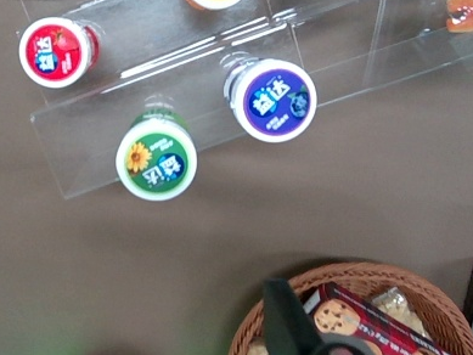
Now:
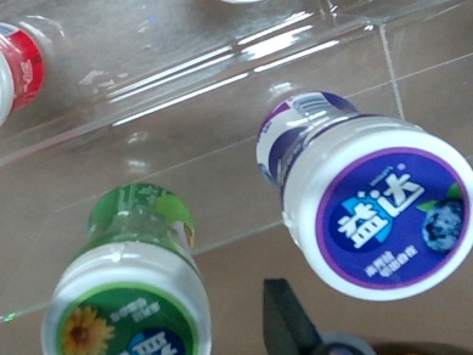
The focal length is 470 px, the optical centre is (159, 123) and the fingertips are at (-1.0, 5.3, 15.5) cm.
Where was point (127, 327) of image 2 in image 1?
[157, 153]
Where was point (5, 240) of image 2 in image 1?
[79, 143]
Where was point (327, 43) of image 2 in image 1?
[262, 31]
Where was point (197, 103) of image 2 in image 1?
[193, 64]
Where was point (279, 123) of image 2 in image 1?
[234, 72]
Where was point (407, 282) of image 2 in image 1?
[285, 132]
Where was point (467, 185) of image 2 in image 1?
[309, 87]
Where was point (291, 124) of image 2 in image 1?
[239, 70]
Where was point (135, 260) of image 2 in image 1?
[162, 122]
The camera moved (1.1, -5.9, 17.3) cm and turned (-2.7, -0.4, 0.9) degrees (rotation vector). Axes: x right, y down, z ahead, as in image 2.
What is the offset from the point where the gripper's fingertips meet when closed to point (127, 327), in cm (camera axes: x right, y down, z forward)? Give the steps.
In image 1: (157, 153)
Lens distortion: small
Without the rotation = (157, 153) rotated by (2.7, 0.4, -0.9) degrees = (161, 131)
Disparity in y = 131 - 327 = -196 px
Pixels from centre = 131 - 123 = 8 px
Depth = (focal length * move down - pixels from centre * move ahead) / disparity = (470 * (-5.9) - 8 * 17.3) / (-196) = (-2773 - 138.4) / (-196) = -2911.4 / (-196) = 14.9 cm
Right of the camera = (x - centre x) * depth / focal length = (127 - 159) * 14.9 / 470 = -1.0 cm
Down from the camera = (y - centre y) * depth / focal length = (327 - 123) * 14.9 / 470 = 6.5 cm
Offset = (right, down, depth) - fingertips = (-1.0, 6.5, 14.9) - (-1.0, 5.3, 15.5) = (0.0, 1.2, -0.6) cm
Between the fingers? maybe
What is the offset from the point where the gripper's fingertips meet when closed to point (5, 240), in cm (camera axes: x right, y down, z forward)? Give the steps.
In image 1: (79, 143)
Lens distortion: small
Without the rotation = (79, 143) rotated by (2.7, 0.4, -0.9) degrees = (83, 122)
Disparity in y = 122 - 240 = -118 px
Pixels from centre = 122 - 123 = -1 px
Depth = (focal length * move down - pixels from centre * move ahead) / disparity = (470 * (-5.9) - (-1) * 17.3) / (-118) = (-2773 - (-17.3)) / (-118) = -2755.7 / (-118) = 23.4 cm
Right of the camera = (x - centre x) * depth / focal length = (5 - 159) * 23.4 / 470 = -7.7 cm
Down from the camera = (y - centre y) * depth / focal length = (240 - 123) * 23.4 / 470 = 5.8 cm
Offset = (right, down, depth) - fingertips = (-7.7, 5.8, 23.4) - (-1.0, 5.3, 15.5) = (-6.7, 0.5, 7.9) cm
Between the fingers? no
